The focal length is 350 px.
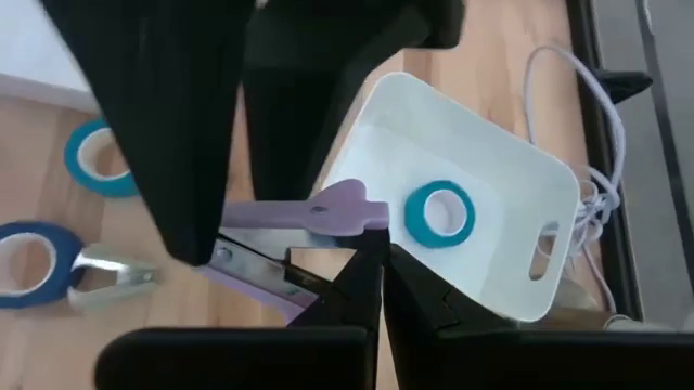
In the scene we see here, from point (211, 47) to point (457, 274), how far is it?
0.319 metres

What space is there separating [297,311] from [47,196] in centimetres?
29.1

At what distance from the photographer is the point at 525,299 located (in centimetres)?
27.7

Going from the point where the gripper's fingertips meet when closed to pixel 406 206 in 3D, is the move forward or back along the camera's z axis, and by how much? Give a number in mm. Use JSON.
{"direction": "forward", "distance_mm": 220}

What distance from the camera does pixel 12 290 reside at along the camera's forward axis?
247 mm

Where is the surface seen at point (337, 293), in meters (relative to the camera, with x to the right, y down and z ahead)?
(-0.002, 0.020, 0.072)

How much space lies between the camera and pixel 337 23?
9.8 centimetres

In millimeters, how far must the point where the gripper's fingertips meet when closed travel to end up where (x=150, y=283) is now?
244

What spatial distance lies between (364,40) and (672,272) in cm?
204.3

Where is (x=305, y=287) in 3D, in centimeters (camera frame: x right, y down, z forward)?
(-1.3, 2.7, 10.5)

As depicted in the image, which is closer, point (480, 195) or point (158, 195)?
point (158, 195)

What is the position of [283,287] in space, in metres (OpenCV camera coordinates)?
(-0.019, 0.027, 0.105)

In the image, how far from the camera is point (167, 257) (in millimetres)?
291

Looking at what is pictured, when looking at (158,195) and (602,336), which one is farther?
(158,195)

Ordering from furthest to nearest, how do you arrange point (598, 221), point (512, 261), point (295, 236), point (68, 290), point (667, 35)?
point (667, 35) > point (598, 221) > point (512, 261) > point (68, 290) > point (295, 236)

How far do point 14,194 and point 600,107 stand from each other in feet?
1.918

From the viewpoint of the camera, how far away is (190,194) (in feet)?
0.234

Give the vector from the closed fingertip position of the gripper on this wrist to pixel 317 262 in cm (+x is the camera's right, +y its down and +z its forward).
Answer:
(-3.8, 4.1, 20.6)

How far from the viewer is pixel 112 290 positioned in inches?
10.34

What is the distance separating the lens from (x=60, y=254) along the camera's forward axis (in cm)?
25.5

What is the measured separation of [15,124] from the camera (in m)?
0.288

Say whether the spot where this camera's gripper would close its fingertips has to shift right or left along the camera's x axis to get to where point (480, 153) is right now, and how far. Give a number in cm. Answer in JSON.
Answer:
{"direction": "right", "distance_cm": 11.5}

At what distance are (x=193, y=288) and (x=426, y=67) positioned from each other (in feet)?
1.052

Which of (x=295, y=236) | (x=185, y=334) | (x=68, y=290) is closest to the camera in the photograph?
(x=185, y=334)

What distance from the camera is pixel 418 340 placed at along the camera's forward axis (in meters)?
0.068

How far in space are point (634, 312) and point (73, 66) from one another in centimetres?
58.5
